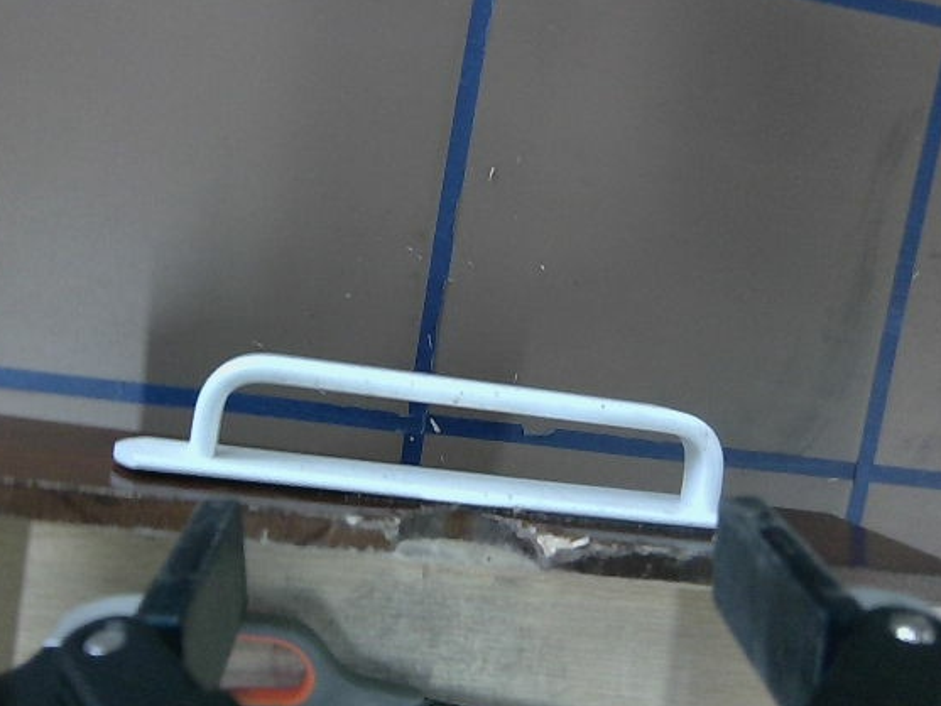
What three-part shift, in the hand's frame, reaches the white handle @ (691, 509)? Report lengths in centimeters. 7 cm right; 4 cm down; 8 cm forward
